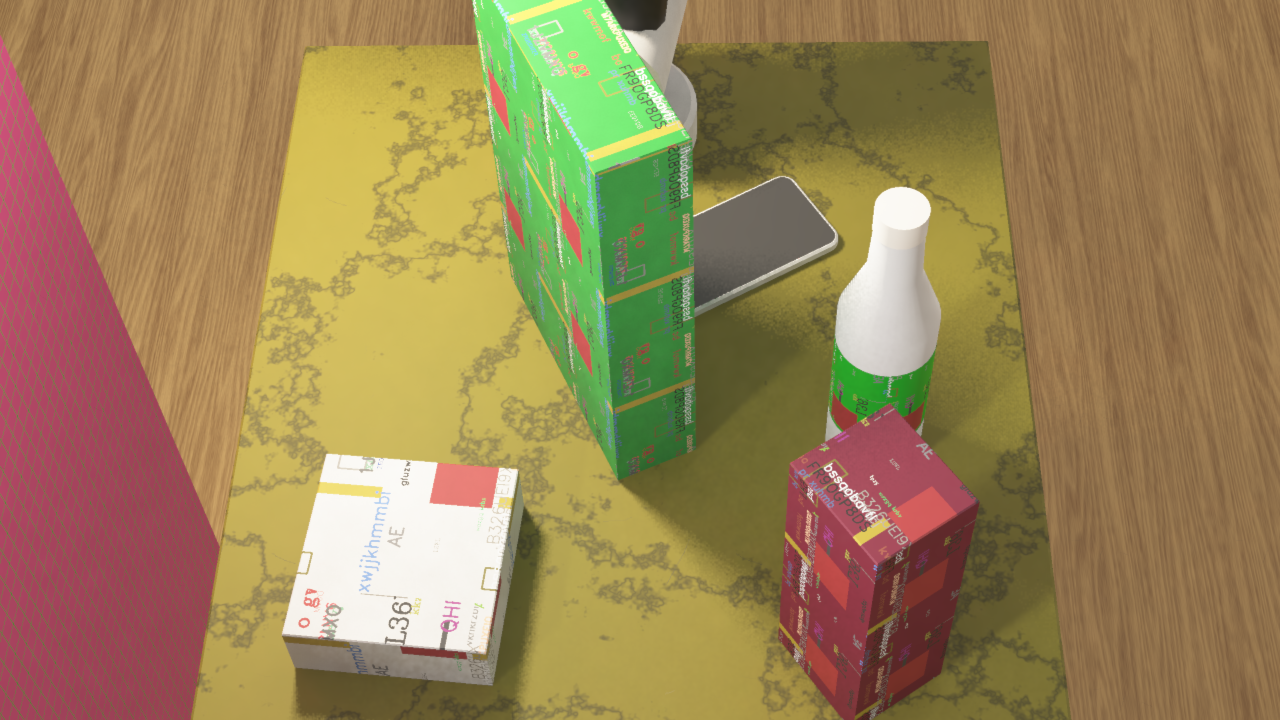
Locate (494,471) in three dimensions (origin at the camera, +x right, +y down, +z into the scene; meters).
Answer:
(-0.089, 0.068, 1.145)

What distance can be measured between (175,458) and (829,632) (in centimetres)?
104.5

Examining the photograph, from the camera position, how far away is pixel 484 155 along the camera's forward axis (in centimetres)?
135.2

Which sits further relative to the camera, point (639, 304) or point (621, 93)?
point (639, 304)

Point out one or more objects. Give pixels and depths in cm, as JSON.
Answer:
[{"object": "bottle", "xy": [886, 321], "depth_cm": 106.0}]

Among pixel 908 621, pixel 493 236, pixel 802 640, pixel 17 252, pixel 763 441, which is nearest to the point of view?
pixel 908 621

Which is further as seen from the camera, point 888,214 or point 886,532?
point 888,214

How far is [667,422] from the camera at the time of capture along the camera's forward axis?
3.809 feet

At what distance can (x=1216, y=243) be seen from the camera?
246.6 cm

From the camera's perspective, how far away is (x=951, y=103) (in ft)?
4.488

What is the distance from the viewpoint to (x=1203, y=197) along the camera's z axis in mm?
2511

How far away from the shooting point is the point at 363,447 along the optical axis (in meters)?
1.210

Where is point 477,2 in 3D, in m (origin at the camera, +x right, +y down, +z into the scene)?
(-0.092, -0.203, 1.064)

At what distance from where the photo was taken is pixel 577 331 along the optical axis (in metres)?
1.137

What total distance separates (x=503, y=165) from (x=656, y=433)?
19.2 cm

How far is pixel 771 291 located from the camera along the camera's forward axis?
1.273m

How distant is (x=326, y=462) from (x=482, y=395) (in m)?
0.125

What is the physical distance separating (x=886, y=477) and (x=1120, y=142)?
1.741m
